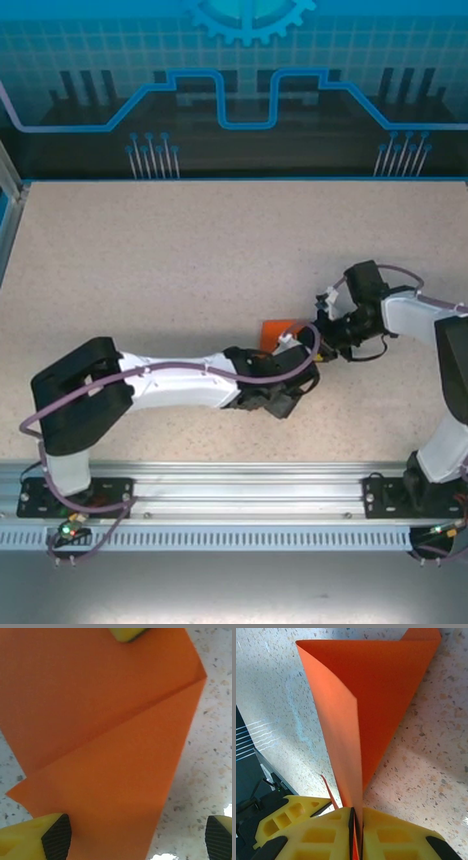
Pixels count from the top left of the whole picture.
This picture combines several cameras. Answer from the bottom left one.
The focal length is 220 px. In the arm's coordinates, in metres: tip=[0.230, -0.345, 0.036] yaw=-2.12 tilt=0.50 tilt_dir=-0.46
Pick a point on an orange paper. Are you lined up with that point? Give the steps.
Orange paper: at (100, 720)
Spot straight below the gripper: (140, 810)
Gap right in the image ≈ -0.020 m
Gap up in the image ≈ 0.046 m
Image right, in the arm's axes = (cos(yaw), sin(yaw)) = (cos(-2.12), sin(-2.12)) = (-0.522, -0.853)
Image up, in the arm's axes = (-sin(yaw), cos(yaw)) = (0.853, -0.522)
Move = gap right * image right + gap up * image up = -0.020 * (-0.522, -0.853) + 0.046 * (0.853, -0.522) = (0.050, -0.007) m
New position = tip + move = (0.230, -0.345) + (0.050, -0.007) = (0.280, -0.352) m
Length of the move = sqrt(0.050^2 + (-0.007)^2) = 0.050 m
Lined up (within 0.02 m)? 0.050 >= 0.02, so no
